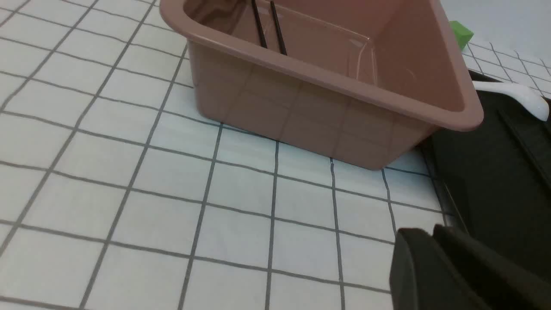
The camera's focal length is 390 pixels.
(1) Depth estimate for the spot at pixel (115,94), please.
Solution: 30.0 cm
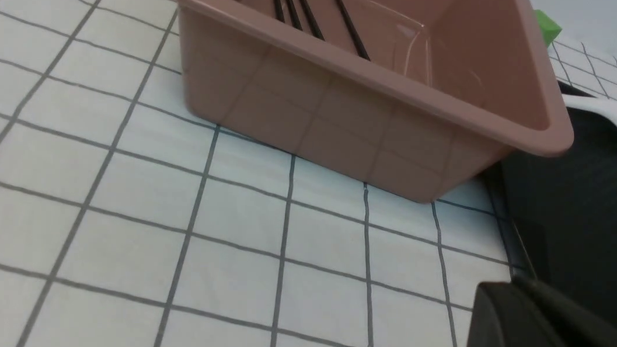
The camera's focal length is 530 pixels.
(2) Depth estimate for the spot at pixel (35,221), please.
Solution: 22.6 cm
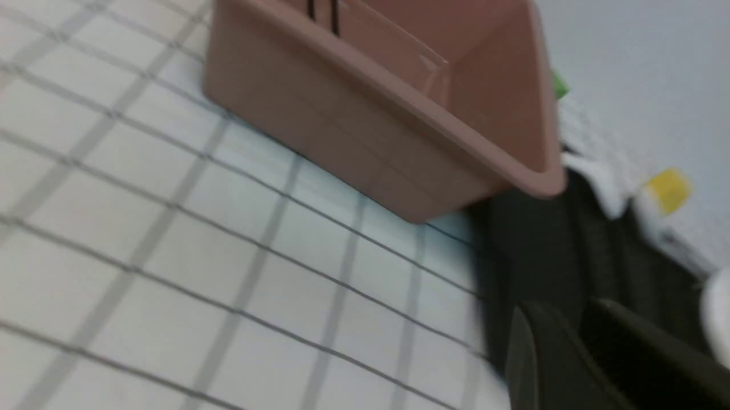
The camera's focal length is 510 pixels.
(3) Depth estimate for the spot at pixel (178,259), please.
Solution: 21.9 cm
